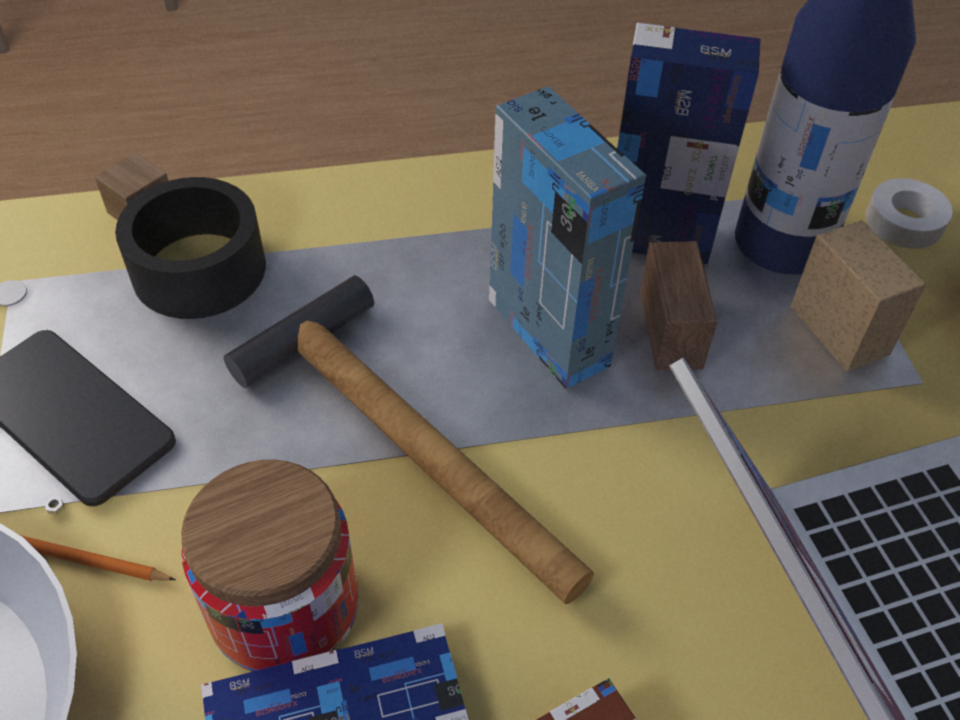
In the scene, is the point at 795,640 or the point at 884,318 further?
the point at 884,318

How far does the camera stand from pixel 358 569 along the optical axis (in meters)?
0.617

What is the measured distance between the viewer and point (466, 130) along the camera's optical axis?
2115mm

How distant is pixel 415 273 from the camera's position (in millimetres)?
772

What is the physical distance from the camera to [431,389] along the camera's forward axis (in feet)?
2.306

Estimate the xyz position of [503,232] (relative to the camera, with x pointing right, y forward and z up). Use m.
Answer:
(0.016, 0.686, 0.085)

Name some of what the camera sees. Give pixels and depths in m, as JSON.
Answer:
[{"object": "box", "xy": [685, 128], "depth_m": 0.692}, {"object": "nut", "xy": [53, 502], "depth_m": 0.639}]

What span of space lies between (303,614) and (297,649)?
36 mm

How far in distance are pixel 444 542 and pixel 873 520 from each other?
26.3 centimetres

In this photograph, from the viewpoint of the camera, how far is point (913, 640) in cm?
58.1

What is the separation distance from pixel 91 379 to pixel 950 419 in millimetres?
580

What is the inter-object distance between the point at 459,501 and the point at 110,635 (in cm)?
21.5

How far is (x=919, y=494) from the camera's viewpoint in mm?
642

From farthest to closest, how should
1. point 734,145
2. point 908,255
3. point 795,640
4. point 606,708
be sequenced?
1. point 908,255
2. point 734,145
3. point 795,640
4. point 606,708

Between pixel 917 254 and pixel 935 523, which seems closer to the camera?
pixel 935 523

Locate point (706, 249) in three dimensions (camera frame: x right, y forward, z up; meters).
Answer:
(0.170, 0.771, 0.083)

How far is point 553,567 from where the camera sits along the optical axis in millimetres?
593

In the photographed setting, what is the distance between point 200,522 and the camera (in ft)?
1.726
